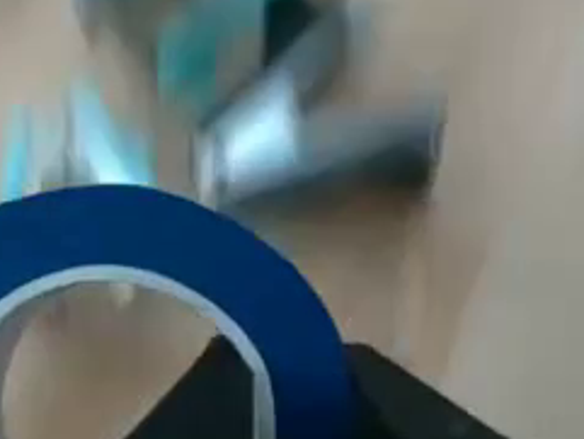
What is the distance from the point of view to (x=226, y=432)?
7.6 cm

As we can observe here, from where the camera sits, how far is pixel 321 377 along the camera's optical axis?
0.097 meters

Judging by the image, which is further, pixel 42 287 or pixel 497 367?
pixel 497 367

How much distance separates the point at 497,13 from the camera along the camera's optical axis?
9.76 inches

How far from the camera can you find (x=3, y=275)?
3.83 inches

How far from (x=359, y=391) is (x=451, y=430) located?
0.047 feet

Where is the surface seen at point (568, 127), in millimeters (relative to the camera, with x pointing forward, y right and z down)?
(242, 81, -27)

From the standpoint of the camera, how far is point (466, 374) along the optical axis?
215mm

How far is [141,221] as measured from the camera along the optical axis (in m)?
0.099

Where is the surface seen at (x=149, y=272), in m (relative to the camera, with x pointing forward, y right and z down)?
(0.099, -0.018, 0.007)

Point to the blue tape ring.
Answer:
(306,398)

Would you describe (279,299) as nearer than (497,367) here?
Yes

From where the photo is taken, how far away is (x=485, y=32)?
24.7cm

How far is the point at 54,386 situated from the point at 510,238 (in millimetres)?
135

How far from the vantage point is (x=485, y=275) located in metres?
0.226

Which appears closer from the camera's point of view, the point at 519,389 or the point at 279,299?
the point at 279,299

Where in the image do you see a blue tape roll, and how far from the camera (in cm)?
(86, 389), 21.0 cm

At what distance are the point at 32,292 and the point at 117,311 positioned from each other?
0.396 feet

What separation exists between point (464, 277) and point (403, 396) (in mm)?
142
